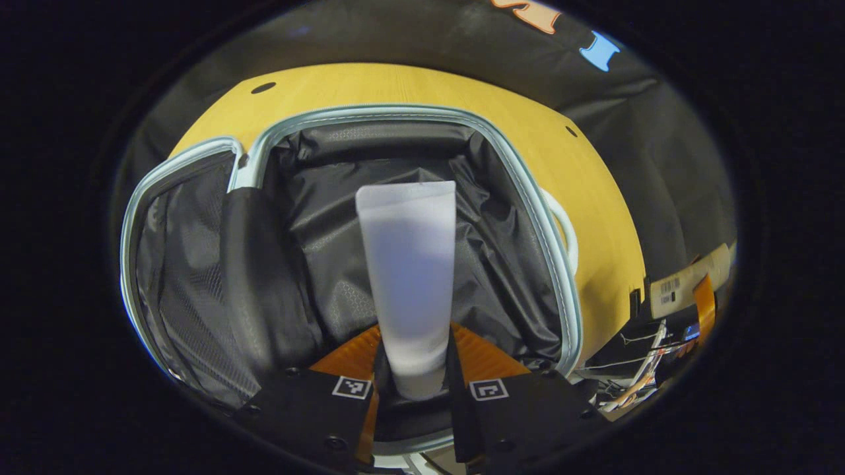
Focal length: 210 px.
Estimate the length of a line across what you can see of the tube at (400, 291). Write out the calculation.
Real span ≈ 3.7 cm
Edge pixels: (372, 292), (452, 290)
Apparent span = √((452 - 372)² + (292 - 290)²) = 80 px
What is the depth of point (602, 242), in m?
0.321
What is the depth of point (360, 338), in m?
0.110
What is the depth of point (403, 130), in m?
0.170
